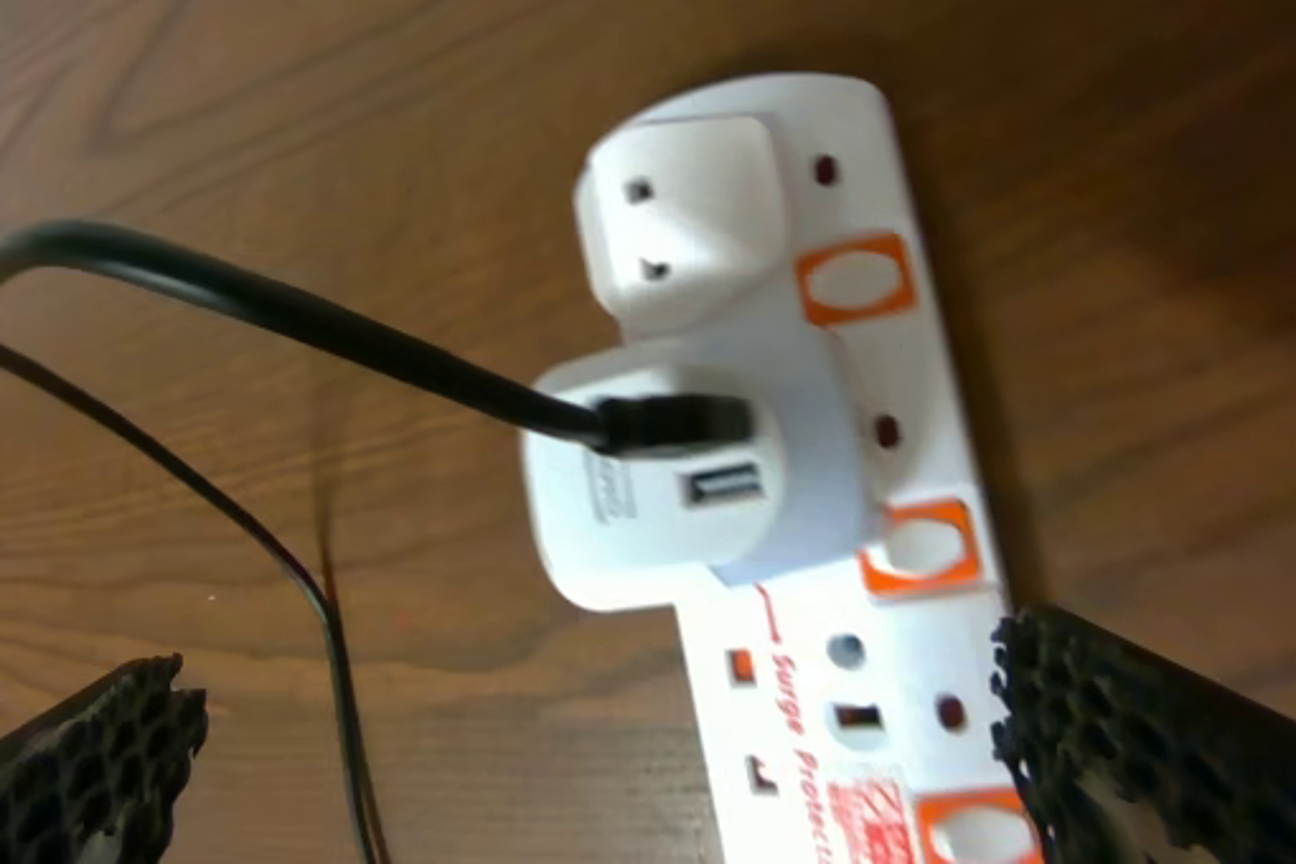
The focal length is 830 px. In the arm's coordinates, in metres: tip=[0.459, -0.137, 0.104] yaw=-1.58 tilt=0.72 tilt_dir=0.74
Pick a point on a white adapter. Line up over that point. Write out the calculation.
White adapter: at (809, 537)
Going straight down, the gripper lands at: (779, 600)
Offset right in the picture ≈ 0.014 m
Offset up in the picture ≈ 0.016 m
Picture right, in the arm's axes = (cos(yaw), sin(yaw)) = (cos(-1.58), sin(-1.58)) = (-0.009, -1.000)
Picture up, in the arm's axes = (-sin(yaw), cos(yaw)) = (1.000, -0.009)
Move = offset right · picture right + offset up · picture up = 0.014 · (-0.009, -1.000) + 0.016 · (1.000, -0.009) = (0.016, -0.014) m
Target = tip + move = (0.459, -0.137) + (0.016, -0.014) = (0.475, -0.151) m
Distance to move = √(0.016² + (-0.014)²) = 0.021 m
Lined up before the move (within 0.02 m)? 0.021 ≥ 0.02, so no
